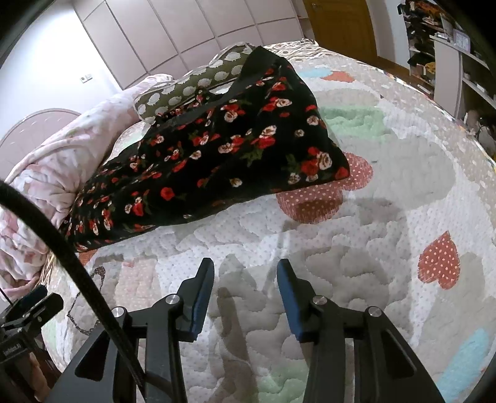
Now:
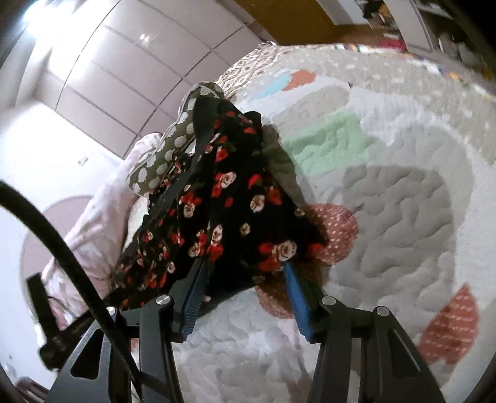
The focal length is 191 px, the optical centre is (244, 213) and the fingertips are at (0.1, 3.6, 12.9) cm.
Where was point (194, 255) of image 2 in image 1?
[224, 152]
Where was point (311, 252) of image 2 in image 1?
[339, 174]
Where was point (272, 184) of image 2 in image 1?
[320, 118]
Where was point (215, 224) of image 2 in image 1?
[267, 125]
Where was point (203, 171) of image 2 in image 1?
[252, 95]
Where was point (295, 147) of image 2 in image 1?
[328, 113]
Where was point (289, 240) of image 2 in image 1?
[328, 155]
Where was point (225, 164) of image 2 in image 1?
[281, 94]
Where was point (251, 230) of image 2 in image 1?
[304, 134]
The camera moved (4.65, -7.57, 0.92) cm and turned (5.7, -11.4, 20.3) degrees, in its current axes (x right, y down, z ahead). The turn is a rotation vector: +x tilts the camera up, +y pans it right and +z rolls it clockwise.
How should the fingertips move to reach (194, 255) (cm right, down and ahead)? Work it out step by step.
Match in image 1: (224, 152)
Lens distortion: small
Without the rotation = (224, 152) rotated by (-5.7, 11.4, -20.3) degrees = (245, 176)
Disparity in y = 176 - 255 = -79 px
Pixels from centre = 176 - 213 = -37 px
Depth = (focal length * move down - pixels from centre * move ahead) / disparity = (191 * (-7.57) - (-37) * 0.92) / (-79) = (-1445.87 - (-34.04)) / (-79) = -1411.83 / (-79) = 17.9 cm
Right of the camera ~ -4.9 cm
Down from the camera ~ 4.1 cm
From the fingertips = (right, down, depth) - fingertips = (-4.9, 4.1, 17.9) - (0.1, 3.6, 12.9) = (-5.0, 0.5, 5.0) cm
Would the fingertips close on that exact spot? no
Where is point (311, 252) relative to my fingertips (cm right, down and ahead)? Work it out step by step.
Match in image 1: (339, 174)
Lens distortion: too large to triangulate
Estimated depth ~ 12.0 cm
Right of the camera ~ 4.5 cm
Down from the camera ~ 2.6 cm
From the fingertips = (right, down, depth) - fingertips = (4.5, 2.6, 12.0) - (0.1, 3.6, 12.9) = (4.4, -1.0, -0.9) cm
Would the fingertips close on that exact spot? maybe
